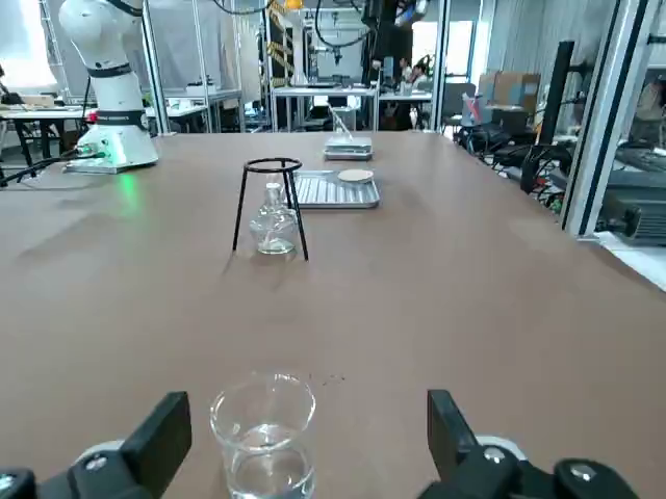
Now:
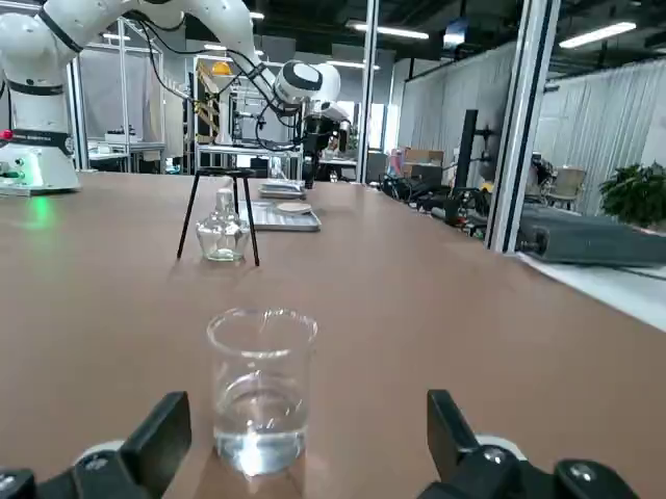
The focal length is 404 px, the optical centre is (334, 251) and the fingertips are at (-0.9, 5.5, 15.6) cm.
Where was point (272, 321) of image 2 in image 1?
[279, 386]
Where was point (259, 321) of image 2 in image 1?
[269, 385]
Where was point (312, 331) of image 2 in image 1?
[312, 402]
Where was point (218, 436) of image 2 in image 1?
[227, 482]
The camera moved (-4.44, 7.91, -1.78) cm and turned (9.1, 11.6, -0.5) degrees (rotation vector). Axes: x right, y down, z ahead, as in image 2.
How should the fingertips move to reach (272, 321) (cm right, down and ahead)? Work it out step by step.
In image 1: (279, 386)
Lens distortion: small
With the camera's turn undone = (279, 386) rotated by (-9.1, -11.6, 0.5) degrees = (183, 471)
Shift in y = 471 - 321 = 150 px
Pixels from centre = 471 - 251 = 220 px
Depth = (focal length * move down - pixels from centre * move ahead) / shift = (404 * 7.91 - 220 * (-1.78)) / 150 = (3195.64 - (-391.6)) / 150 = 3587.24 / 150 = 23.9 cm
Right of the camera = (x - centre x) * depth / focal length = (272 - 334) * 23.9 / 404 = -3.7 cm
Down from the camera = (y - centre y) * depth / focal length = (321 - 251) * 23.9 / 404 = 4.1 cm
Offset = (right, down, depth) - fingertips = (-3.7, 4.1, 23.9) - (-0.9, 5.5, 15.6) = (-2.8, -1.4, 8.3) cm
Between the fingers? no
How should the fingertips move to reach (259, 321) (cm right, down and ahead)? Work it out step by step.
In image 1: (269, 385)
Lens distortion: small
With the camera's turn undone = (269, 385) rotated by (-9.1, -11.6, 0.5) degrees = (171, 471)
Shift in y = 471 - 321 = 150 px
Pixels from centre = 471 - 251 = 220 px
Depth = (focal length * move down - pixels from centre * move ahead) / shift = (404 * 7.91 - 220 * (-1.78)) / 150 = (3195.64 - (-391.6)) / 150 = 3587.24 / 150 = 23.9 cm
Right of the camera = (x - centre x) * depth / focal length = (259 - 334) * 23.9 / 404 = -4.4 cm
Down from the camera = (y - centre y) * depth / focal length = (321 - 251) * 23.9 / 404 = 4.1 cm
Offset = (right, down, depth) - fingertips = (-4.4, 4.1, 23.9) - (-0.9, 5.5, 15.6) = (-3.5, -1.4, 8.3) cm
Between the fingers? no
